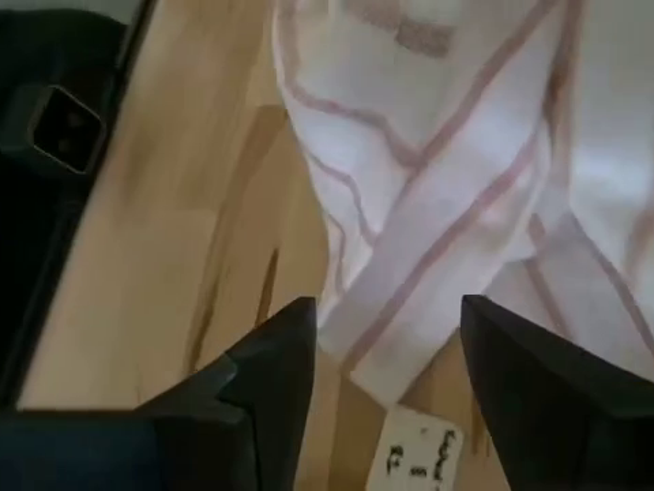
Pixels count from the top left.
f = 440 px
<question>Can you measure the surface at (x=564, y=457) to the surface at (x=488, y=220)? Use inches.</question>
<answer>5.9 inches.</answer>
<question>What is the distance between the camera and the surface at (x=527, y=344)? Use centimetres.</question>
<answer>7.6 centimetres.</answer>
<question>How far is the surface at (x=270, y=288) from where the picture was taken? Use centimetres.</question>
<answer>24.2 centimetres.</answer>
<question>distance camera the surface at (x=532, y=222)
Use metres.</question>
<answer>0.201 metres.</answer>
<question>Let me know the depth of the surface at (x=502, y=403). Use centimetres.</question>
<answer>8.2 centimetres.</answer>
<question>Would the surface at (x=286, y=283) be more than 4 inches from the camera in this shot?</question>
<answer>Yes.</answer>
